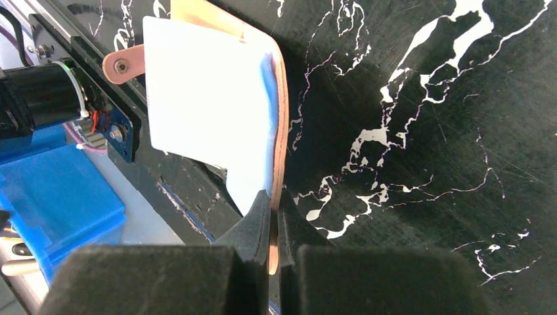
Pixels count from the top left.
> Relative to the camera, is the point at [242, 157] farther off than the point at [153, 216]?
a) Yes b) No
b)
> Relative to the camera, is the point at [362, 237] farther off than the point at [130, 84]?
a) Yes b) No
b)
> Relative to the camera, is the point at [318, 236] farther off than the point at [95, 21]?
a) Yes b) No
b)
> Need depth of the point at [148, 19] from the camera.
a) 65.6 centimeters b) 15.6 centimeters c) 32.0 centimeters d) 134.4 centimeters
b)
